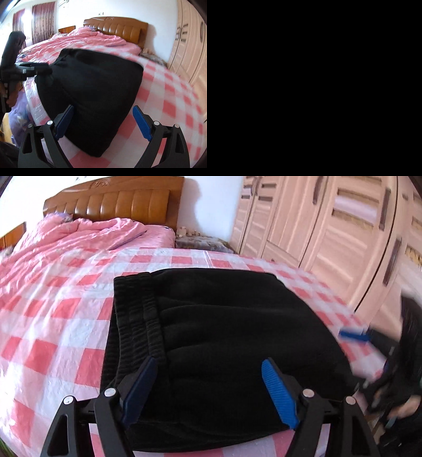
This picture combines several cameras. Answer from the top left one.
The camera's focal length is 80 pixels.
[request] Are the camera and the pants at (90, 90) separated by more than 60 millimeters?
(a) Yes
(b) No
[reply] (a)
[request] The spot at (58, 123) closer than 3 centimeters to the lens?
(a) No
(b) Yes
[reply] (a)
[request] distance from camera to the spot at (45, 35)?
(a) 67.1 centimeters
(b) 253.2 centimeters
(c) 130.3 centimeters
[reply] (b)
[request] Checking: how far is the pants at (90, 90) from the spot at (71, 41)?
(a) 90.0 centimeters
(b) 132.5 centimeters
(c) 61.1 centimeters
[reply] (a)
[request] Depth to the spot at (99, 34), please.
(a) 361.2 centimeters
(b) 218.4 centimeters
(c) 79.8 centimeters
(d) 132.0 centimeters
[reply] (d)
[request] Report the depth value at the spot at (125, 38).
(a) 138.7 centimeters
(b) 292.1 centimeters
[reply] (a)
